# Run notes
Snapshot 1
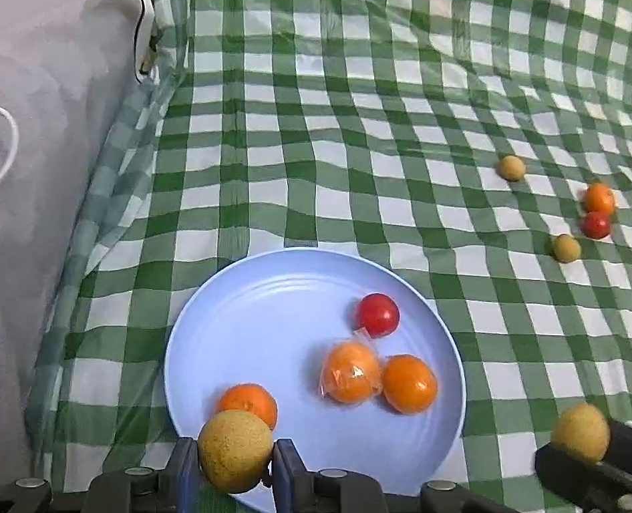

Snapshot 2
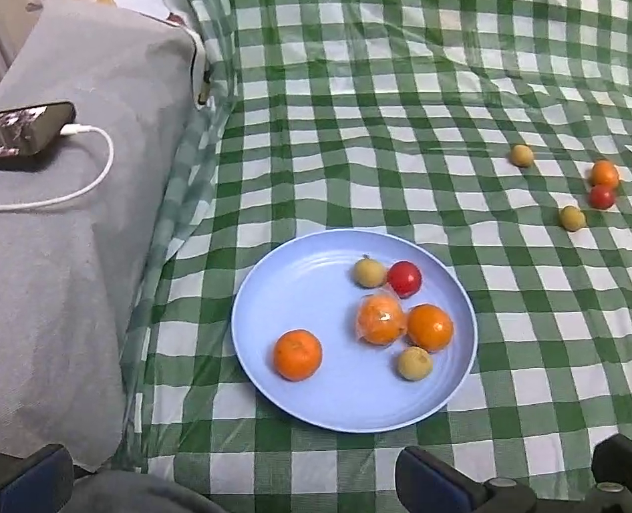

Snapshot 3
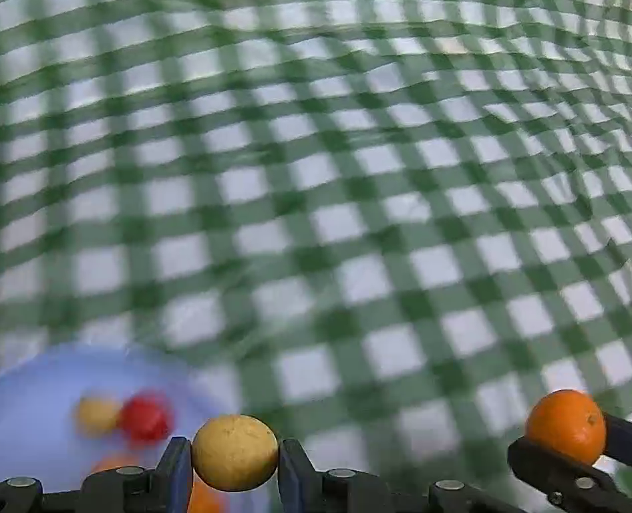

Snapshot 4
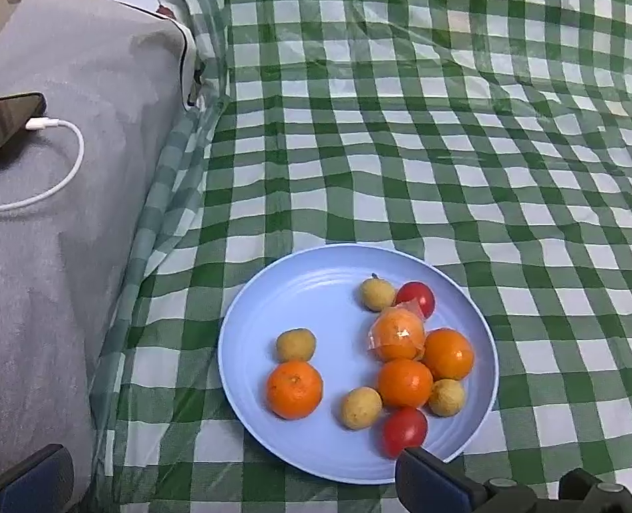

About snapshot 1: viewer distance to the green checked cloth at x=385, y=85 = 0.580 m
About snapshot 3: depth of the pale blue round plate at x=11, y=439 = 0.236 m
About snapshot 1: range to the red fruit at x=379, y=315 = 0.345 m
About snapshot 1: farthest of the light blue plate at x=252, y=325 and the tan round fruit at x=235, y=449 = the light blue plate
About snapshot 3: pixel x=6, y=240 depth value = 0.330 m
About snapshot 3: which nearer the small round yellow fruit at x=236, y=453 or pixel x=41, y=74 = the small round yellow fruit at x=236, y=453
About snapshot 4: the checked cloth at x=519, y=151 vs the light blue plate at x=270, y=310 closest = the light blue plate
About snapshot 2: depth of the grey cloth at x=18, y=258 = 0.279 m
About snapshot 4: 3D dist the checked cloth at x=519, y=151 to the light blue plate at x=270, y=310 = 0.375 m
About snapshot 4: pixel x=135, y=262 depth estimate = 0.383 m
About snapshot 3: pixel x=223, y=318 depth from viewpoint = 0.321 m
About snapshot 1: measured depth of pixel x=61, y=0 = 0.347 m
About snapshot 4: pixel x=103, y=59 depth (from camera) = 0.399 m
